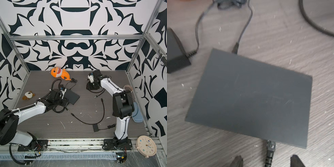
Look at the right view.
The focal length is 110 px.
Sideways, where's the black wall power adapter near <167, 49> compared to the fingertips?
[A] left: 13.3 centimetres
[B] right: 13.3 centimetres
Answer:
[A] left: 13.3 centimetres
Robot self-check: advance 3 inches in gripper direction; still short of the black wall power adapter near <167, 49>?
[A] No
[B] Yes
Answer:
[B] Yes
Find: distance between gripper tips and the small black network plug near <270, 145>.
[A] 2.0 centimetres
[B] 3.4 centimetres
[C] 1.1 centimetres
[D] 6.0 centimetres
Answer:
[D] 6.0 centimetres
